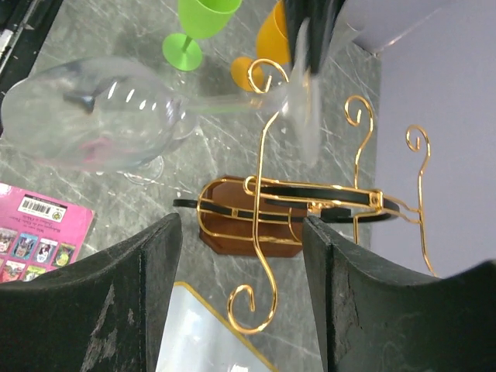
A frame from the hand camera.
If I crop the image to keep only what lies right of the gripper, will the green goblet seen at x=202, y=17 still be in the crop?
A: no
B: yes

A

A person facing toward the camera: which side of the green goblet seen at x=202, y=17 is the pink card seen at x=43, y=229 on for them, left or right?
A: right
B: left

A

